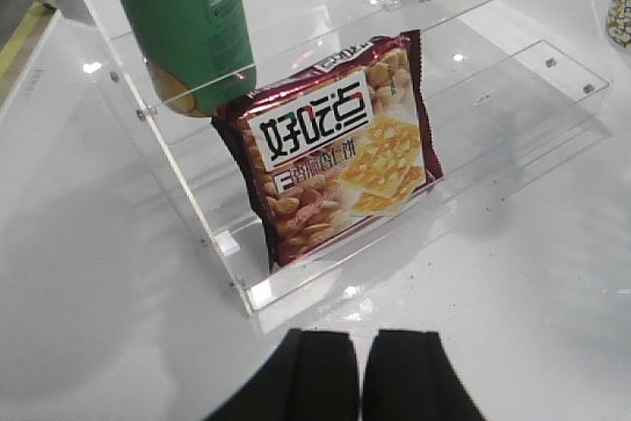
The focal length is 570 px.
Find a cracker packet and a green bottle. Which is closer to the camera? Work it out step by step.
Cracker packet: pixel (331, 144), depth ~ 36.0 cm
Green bottle: pixel (189, 29), depth ~ 31.3 cm
Depths: 31.3 < 36.0
Closer: green bottle
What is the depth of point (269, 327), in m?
0.39
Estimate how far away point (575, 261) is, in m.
0.41
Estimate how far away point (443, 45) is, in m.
0.57
